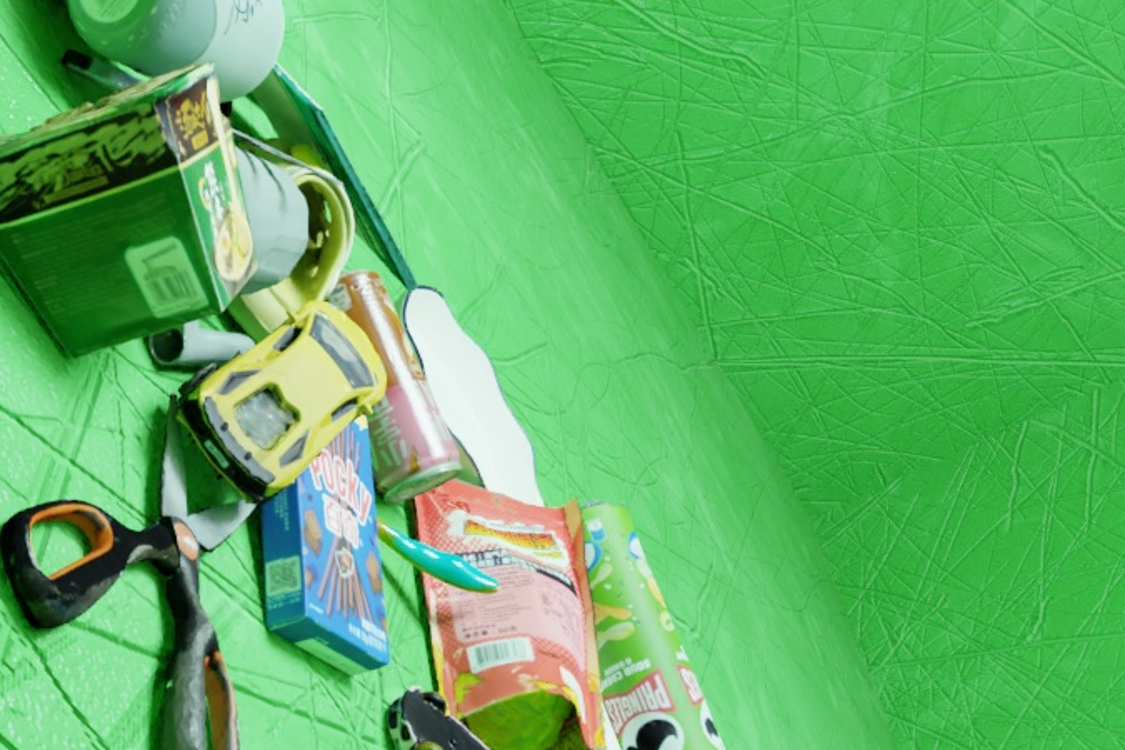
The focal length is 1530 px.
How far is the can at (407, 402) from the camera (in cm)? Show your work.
Edge pixels: (350, 272), (424, 492)
True size: about 15.1 cm
Size in pixels = sqrt((424 - 350)^2 + (492 - 272)^2) = 232 px
Distance from the camera = focal length * true size / size in pixels = 1530 * 15.1 / 232 = 99.6 cm
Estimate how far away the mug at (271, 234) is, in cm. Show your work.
Edge pixels: (268, 161), (168, 370)
True size: about 12.5 cm
Size in pixels = sqrt((268 - 168)^2 + (370 - 161)^2) = 232 px
Distance from the camera = focal length * true size / size in pixels = 1530 * 12.5 / 232 = 82.4 cm
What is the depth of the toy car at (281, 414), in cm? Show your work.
Edge pixels: (206, 455), (372, 343)
True size: about 10.2 cm
Size in pixels = sqrt((372 - 206)^2 + (455 - 343)^2) = 200 px
Distance from the camera = focal length * true size / size in pixels = 1530 * 10.2 / 200 = 78.0 cm
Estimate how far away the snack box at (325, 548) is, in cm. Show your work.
Edge pixels: (351, 422), (372, 669)
True size: about 13.3 cm
Size in pixels = sqrt((372 - 351)^2 + (669 - 422)^2) = 248 px
Distance from the camera = focal length * true size / size in pixels = 1530 * 13.3 / 248 = 82.1 cm
